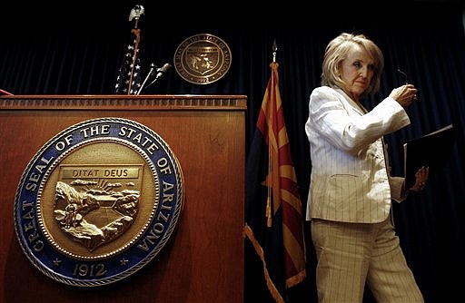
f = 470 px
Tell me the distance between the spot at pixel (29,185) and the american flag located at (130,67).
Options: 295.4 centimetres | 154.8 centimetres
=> 154.8 centimetres
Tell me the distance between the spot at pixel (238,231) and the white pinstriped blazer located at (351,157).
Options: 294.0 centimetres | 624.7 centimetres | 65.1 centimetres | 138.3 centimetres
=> 65.1 centimetres
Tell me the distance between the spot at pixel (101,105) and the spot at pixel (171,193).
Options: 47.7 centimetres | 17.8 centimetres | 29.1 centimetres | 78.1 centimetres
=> 47.7 centimetres
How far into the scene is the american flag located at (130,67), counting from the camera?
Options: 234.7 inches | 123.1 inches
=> 123.1 inches
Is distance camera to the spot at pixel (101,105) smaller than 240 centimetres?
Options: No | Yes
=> Yes
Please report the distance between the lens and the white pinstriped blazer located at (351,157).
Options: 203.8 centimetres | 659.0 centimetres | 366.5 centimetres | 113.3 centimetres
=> 203.8 centimetres
